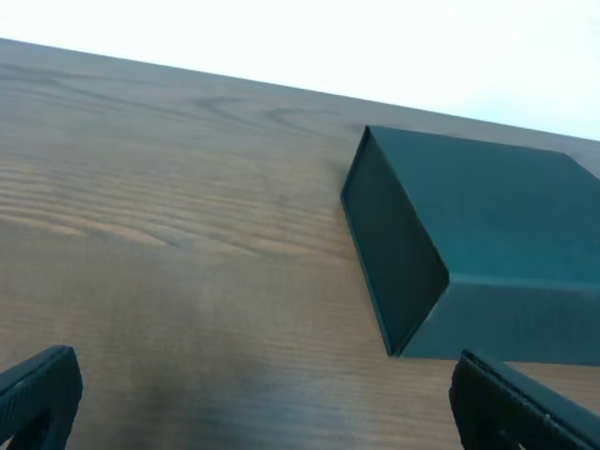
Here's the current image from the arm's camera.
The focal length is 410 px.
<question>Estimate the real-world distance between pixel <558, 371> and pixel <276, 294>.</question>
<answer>21.4 cm</answer>
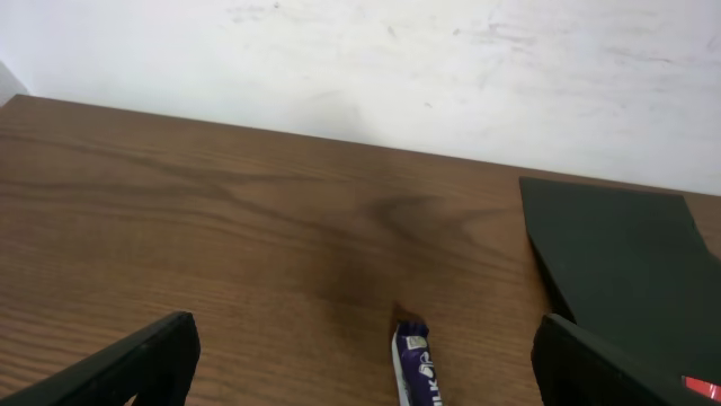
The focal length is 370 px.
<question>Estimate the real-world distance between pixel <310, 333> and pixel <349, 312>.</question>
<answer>4.1 cm</answer>
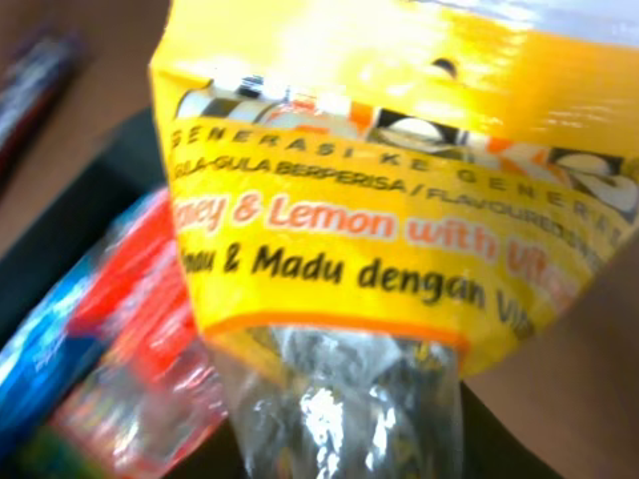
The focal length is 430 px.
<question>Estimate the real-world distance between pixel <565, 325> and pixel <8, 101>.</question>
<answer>42.2 cm</answer>
